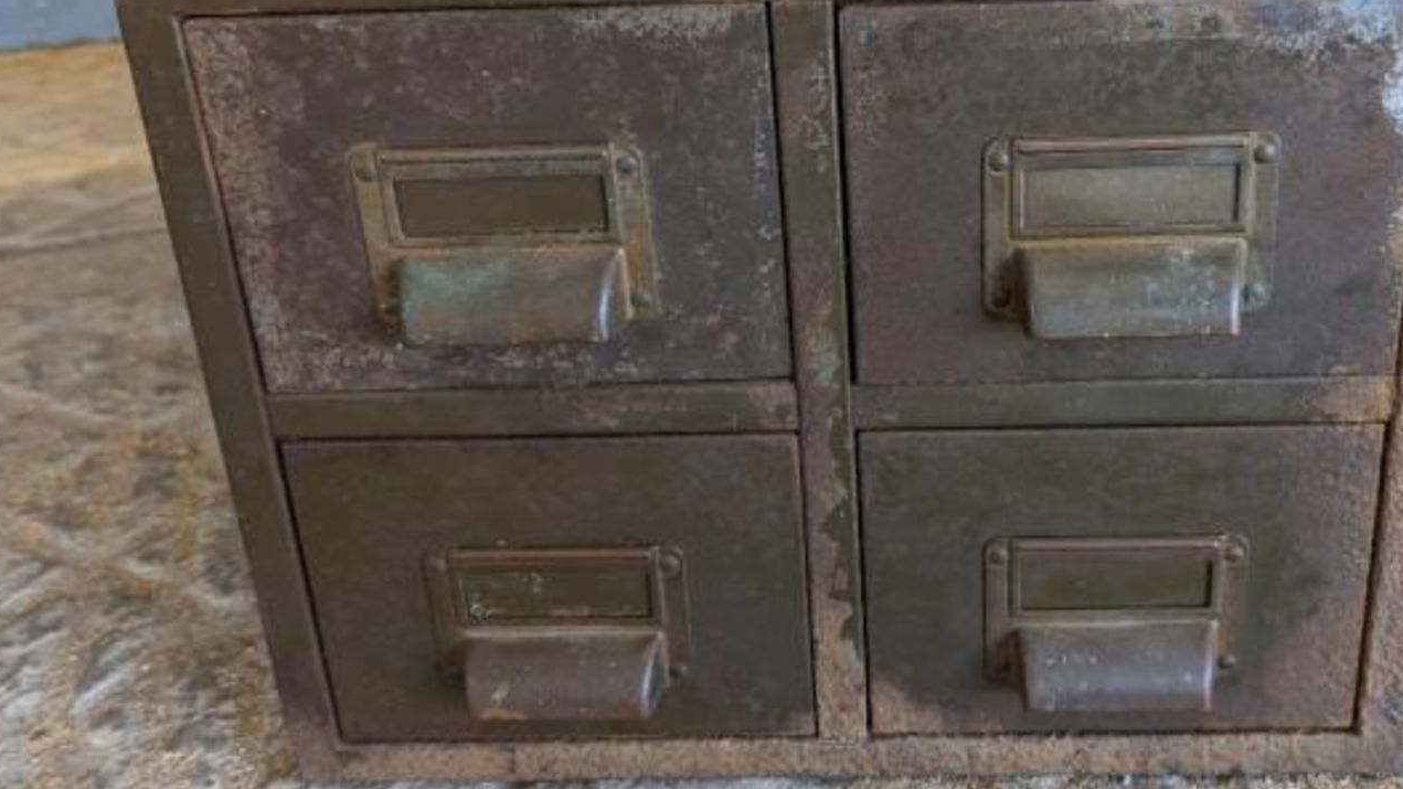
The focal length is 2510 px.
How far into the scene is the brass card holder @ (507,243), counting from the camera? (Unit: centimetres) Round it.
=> 69
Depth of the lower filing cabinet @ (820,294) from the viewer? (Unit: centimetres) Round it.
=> 70
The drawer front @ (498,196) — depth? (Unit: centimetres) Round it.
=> 68
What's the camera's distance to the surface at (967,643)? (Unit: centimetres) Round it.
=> 75
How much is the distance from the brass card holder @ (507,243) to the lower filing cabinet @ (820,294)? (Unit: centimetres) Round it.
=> 9
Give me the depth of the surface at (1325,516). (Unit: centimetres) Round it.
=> 73
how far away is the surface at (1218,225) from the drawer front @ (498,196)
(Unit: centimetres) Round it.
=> 20
